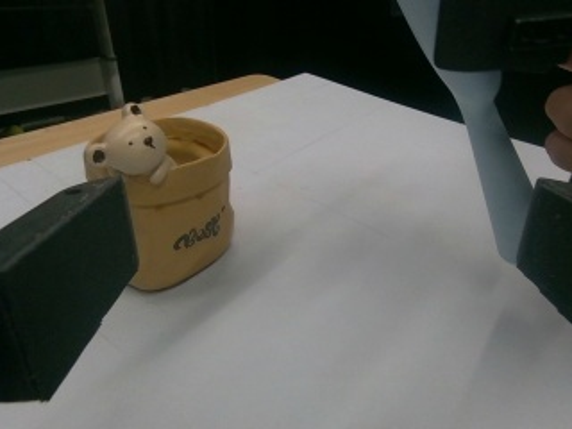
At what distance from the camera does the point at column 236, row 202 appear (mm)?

314 mm

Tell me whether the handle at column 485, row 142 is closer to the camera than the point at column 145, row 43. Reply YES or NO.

YES

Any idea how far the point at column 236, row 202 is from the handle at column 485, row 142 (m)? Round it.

0.20 m

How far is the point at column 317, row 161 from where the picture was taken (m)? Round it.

0.38 m

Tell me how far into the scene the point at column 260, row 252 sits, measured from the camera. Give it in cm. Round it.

27 cm

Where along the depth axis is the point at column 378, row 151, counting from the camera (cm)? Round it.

41 cm

